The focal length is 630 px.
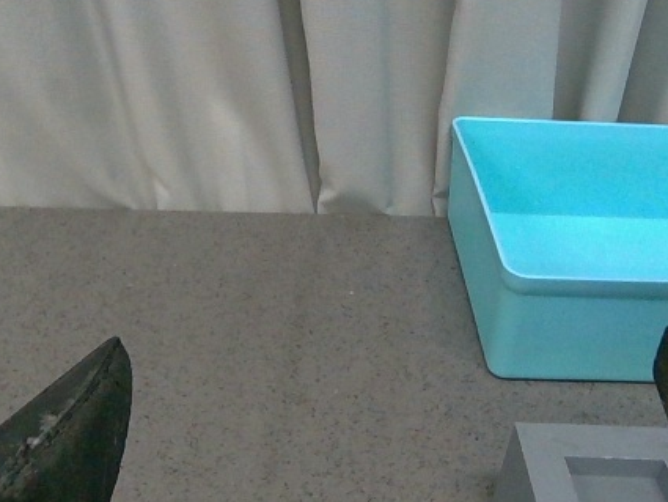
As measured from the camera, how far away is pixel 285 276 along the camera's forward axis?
550 millimetres

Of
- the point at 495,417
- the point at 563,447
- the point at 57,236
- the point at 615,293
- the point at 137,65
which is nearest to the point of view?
the point at 563,447

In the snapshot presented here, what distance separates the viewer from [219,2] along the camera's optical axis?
0.517 metres

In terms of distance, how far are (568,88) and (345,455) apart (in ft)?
1.306

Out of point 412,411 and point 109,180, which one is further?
point 109,180

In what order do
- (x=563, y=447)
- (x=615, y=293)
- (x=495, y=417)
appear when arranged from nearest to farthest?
(x=563, y=447) → (x=615, y=293) → (x=495, y=417)

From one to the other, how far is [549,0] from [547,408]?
327 mm

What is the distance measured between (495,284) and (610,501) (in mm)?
154

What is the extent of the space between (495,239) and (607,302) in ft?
0.263

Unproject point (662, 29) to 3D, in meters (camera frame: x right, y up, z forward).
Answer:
(0.297, 0.200, 0.561)

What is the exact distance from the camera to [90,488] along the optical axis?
84 mm

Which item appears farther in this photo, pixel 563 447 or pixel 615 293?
pixel 615 293

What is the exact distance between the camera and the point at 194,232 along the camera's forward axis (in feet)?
1.972

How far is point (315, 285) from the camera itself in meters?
0.541

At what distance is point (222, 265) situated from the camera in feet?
1.838

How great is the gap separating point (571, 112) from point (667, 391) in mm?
556

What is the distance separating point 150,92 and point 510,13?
1.056 feet

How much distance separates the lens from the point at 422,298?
0.532 meters

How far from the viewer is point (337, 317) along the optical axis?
50.7cm

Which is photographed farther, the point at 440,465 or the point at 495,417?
the point at 495,417

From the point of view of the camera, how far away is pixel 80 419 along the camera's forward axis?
0.261 ft

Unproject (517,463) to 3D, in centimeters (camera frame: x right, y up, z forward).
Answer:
(9.3, -10.8, 32.1)

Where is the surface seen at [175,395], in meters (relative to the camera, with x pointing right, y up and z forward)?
(-0.110, -0.100, 0.435)
